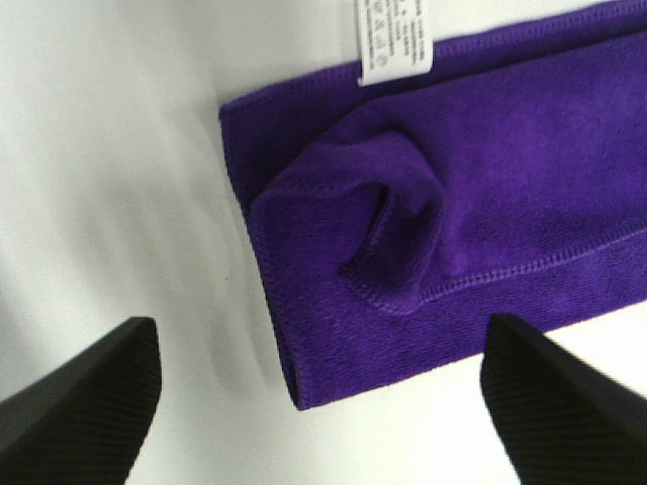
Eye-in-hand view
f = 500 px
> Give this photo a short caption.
Purple cloth with a white label
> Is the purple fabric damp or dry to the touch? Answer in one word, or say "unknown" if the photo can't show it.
Unknown
> Quick one: depth of the tag at (393,40) (centimetres)? Leave out the unit.
19
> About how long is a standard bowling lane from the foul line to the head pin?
A standard bowling lane is about 18 metres (60 feet) from the foul line to the head pin.
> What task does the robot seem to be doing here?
Folding or unfolding a cloth
> Depth check: which is nearer the camera, the point at (607,432) or the towel at (486,172)?
point at (607,432)
